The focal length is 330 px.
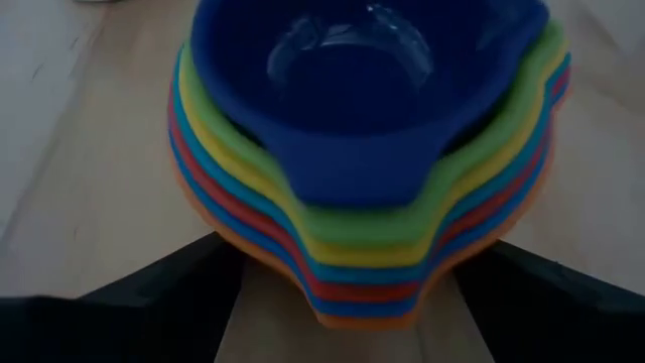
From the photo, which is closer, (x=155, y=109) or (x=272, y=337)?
(x=272, y=337)

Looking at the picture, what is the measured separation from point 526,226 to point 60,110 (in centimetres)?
20.0

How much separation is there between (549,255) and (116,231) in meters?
0.153

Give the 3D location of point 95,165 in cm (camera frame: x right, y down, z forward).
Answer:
(-9.2, -0.8, 12.9)

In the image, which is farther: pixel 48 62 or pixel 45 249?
pixel 48 62

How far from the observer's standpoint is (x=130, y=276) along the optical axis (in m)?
0.066

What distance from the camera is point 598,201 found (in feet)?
0.411

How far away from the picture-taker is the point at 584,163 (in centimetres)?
13.4

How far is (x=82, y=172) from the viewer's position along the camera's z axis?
12.7cm

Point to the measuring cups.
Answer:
(364, 131)

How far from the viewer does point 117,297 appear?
0.058m

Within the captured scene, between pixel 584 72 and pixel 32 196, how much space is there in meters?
0.254

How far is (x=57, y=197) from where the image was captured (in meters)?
0.122

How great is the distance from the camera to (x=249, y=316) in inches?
3.98

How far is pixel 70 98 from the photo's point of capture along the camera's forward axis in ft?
0.486

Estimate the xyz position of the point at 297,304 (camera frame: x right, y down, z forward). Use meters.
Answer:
(-0.009, 0.038, 0.103)

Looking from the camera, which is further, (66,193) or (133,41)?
(133,41)

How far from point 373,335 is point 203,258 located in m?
0.057
